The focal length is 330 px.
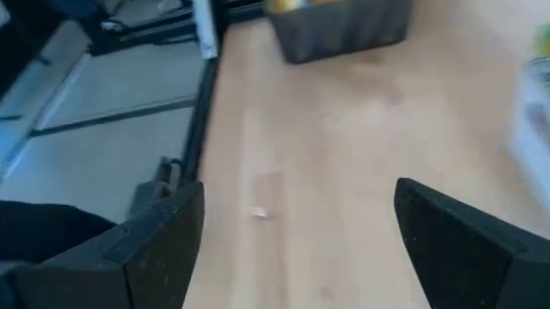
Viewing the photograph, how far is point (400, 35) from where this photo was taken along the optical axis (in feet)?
1.452

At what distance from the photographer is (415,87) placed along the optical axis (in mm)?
384

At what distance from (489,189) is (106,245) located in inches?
12.05

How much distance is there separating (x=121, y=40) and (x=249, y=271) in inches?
21.72

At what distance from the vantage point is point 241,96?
0.452 metres

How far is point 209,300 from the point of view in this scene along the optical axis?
273 mm

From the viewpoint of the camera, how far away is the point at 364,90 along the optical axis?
40.1 cm

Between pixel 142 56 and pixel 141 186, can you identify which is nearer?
pixel 141 186

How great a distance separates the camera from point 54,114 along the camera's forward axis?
6.755 ft

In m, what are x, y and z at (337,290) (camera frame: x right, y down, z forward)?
(0.048, 0.104, 0.255)

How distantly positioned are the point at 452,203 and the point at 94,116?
7.141 ft

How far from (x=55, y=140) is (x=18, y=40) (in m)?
1.235

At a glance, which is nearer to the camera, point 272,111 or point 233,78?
point 272,111

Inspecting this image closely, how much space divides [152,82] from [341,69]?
6.089ft

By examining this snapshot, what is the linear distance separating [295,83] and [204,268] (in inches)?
10.40

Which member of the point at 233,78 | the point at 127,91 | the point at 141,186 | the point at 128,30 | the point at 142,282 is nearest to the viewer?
the point at 142,282

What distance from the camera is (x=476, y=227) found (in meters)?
0.072

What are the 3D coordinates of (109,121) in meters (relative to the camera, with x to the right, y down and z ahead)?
(-0.960, -0.191, 1.857)

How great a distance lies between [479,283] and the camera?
70 millimetres

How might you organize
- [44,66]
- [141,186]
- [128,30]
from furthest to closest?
[44,66] > [128,30] > [141,186]

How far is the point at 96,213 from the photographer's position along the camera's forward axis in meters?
1.407

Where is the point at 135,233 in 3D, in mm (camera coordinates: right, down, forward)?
(-30, 17, 69)

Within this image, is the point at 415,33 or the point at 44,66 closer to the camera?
the point at 415,33
